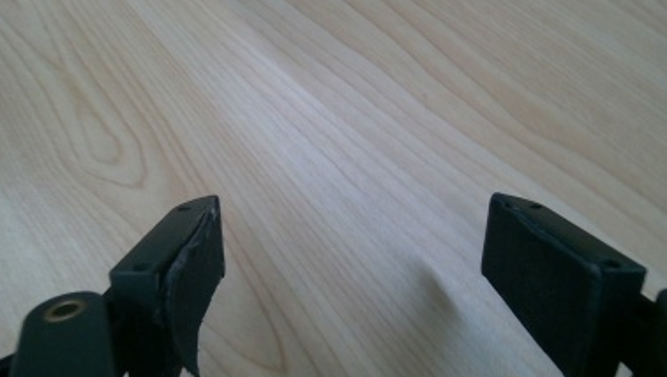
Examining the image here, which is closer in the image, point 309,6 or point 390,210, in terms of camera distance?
point 390,210

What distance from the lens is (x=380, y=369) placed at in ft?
0.358

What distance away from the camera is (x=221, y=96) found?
14.8 centimetres

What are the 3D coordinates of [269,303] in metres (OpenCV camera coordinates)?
(-0.019, 0.035, 0.115)

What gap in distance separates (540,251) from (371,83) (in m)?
0.099

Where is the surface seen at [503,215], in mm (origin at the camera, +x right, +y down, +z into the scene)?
(39, 6, 89)

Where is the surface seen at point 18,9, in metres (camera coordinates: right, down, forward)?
(-0.137, -0.078, 0.161)

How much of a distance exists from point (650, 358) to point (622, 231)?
87 mm

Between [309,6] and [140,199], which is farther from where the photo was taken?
[309,6]

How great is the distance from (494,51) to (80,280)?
17.9cm

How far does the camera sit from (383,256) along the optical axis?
0.406 feet

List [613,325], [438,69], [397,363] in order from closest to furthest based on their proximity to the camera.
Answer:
[613,325], [397,363], [438,69]

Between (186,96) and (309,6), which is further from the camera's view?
(309,6)

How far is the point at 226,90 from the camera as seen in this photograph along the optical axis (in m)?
0.149

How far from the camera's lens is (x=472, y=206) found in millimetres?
134

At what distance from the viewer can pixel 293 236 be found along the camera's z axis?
4.90 inches

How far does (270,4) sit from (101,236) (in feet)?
0.395

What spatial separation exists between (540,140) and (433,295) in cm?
7.6

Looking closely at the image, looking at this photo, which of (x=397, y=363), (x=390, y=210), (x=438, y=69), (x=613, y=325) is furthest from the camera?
(x=438, y=69)

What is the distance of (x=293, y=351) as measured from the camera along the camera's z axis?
0.110 meters

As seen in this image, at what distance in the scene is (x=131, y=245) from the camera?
0.393ft

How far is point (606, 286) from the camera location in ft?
0.209

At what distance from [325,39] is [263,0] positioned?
36 mm
